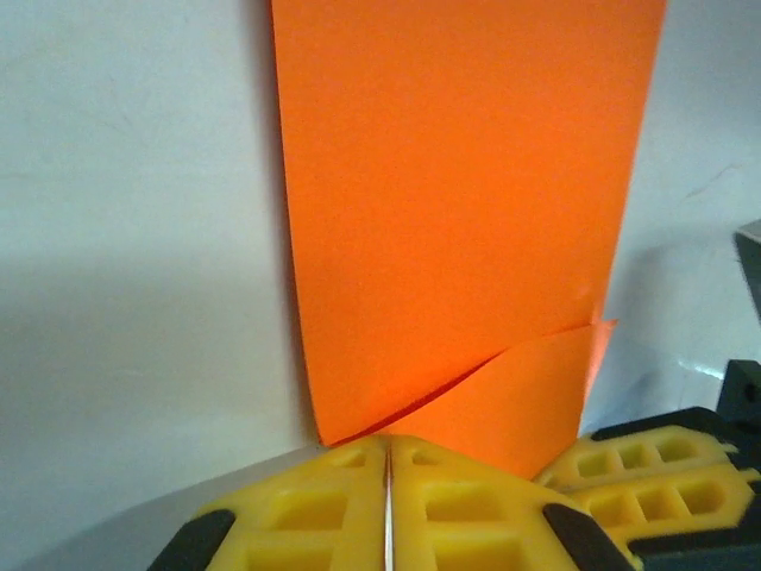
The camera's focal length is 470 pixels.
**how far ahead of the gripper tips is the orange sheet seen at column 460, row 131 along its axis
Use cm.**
2.8 cm.

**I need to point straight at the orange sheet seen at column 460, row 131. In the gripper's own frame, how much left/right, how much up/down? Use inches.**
0.6 in right, then 2.3 in up.

